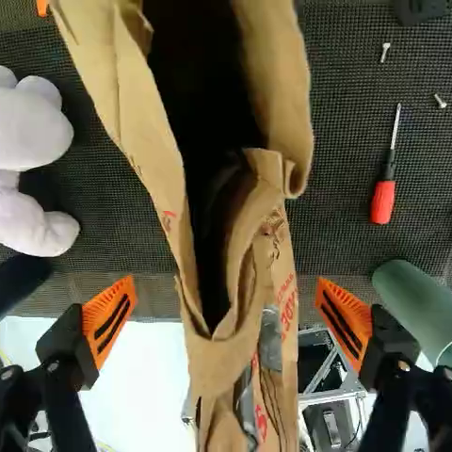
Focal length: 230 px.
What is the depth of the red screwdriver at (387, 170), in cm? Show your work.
Physical size ~ 16.6 cm
Edge pixels: (379, 224), (399, 104)
Size in the image = sqrt((399 - 379)**2 + (224 - 104)**2) = 122 px
Depth = focal length * physical size / size in the image = 230 * 16.6 / 122 = 31.3 cm
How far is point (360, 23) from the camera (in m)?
0.275
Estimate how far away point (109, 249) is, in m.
0.411
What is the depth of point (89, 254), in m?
0.418
